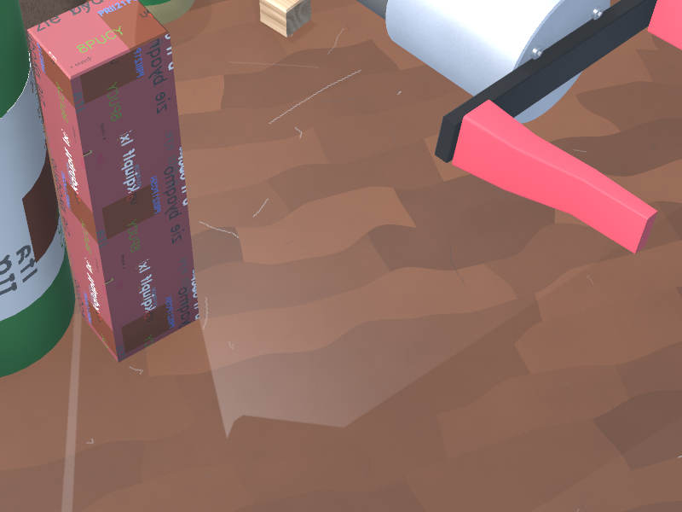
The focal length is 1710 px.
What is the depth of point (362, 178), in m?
0.866
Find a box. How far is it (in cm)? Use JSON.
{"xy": [118, 169], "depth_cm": 70.2}
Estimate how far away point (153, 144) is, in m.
0.704
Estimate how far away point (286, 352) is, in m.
0.796
